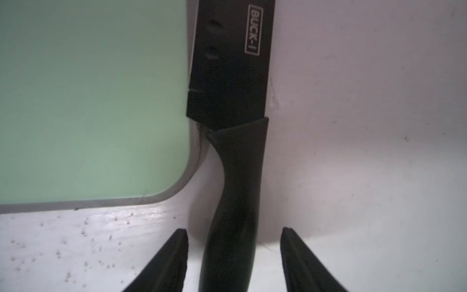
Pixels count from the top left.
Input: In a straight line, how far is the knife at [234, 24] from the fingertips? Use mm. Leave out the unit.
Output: 111
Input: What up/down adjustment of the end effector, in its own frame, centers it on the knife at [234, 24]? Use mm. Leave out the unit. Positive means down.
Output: -102
